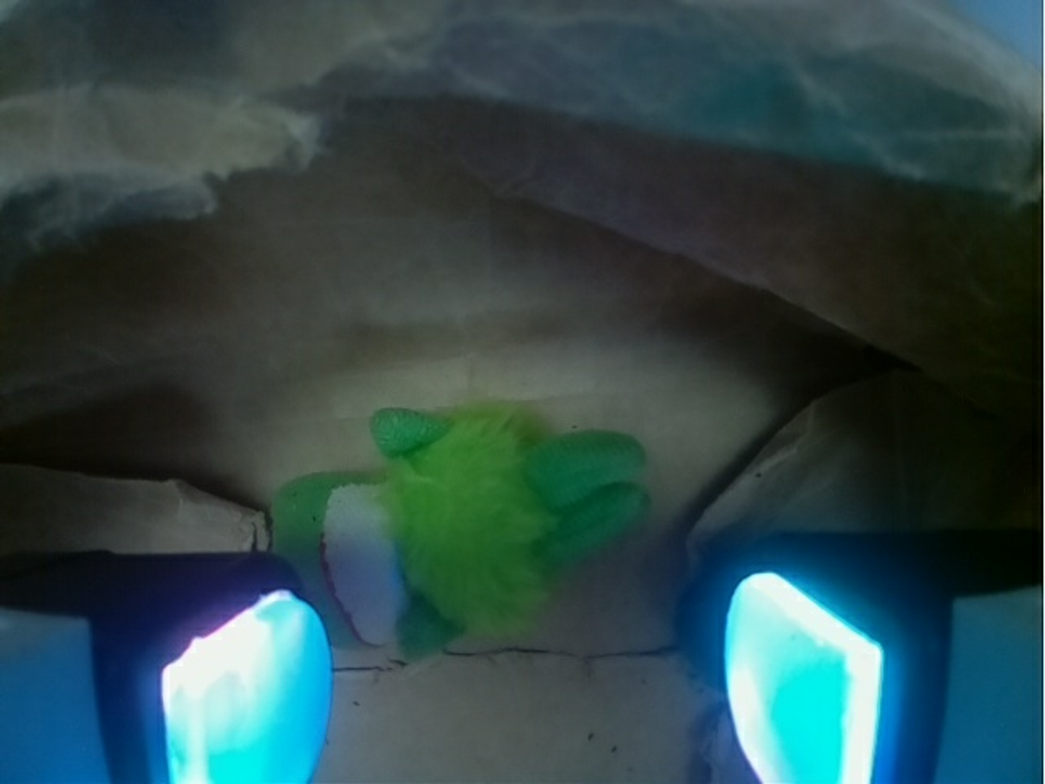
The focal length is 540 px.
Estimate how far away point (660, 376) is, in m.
0.120
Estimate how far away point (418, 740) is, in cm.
12.7
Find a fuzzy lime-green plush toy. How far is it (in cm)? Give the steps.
Location: (444, 546)
Opposite edges: (274, 537), (631, 525)
Span in pixels = √((631 - 274)² + (537 - 525)²) = 357 px
Real span ≈ 6.8 cm
Depth = focal length · real span / span in pixels = 540 · 6.8 / 357 = 10.3 cm
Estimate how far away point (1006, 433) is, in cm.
10.3
